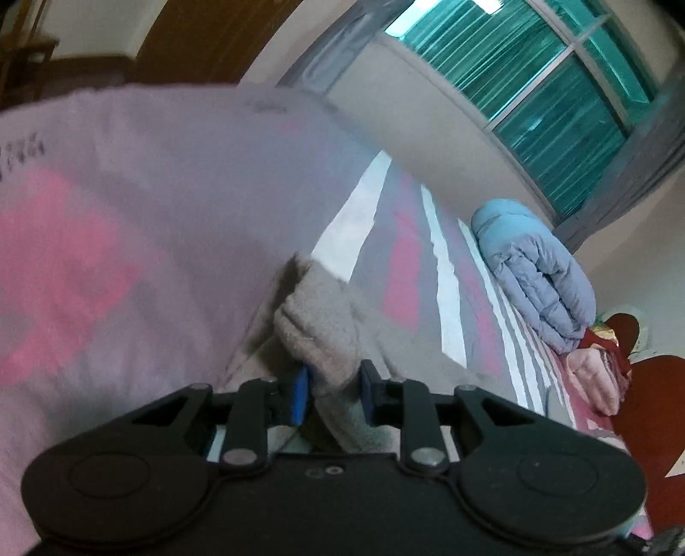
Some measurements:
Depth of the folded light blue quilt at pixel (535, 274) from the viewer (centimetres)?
Around 90.2 centimetres
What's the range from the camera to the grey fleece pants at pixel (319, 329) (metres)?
Around 0.160 metres
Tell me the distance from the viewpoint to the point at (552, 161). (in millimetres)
Around 1487 millimetres
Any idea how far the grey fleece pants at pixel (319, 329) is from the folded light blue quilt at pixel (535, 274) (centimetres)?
Around 100.2 centimetres
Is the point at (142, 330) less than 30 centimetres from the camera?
Yes
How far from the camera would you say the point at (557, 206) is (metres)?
Around 1.607 metres
